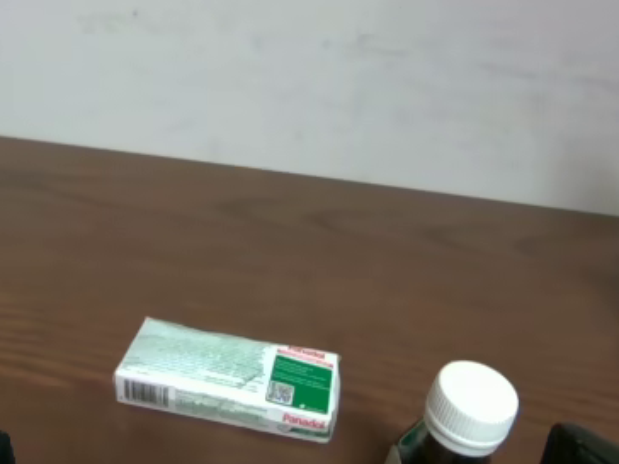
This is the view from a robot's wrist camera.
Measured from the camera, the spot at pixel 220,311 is 39 centimeters away.
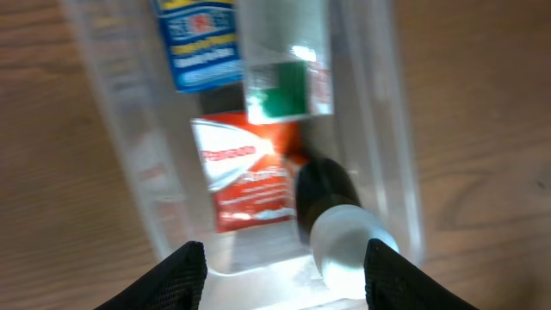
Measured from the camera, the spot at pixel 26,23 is 20 centimeters away.
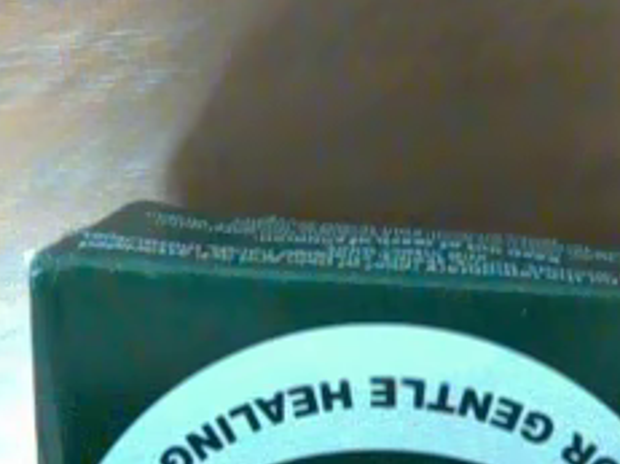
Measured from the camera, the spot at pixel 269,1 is 10 centimeters away.
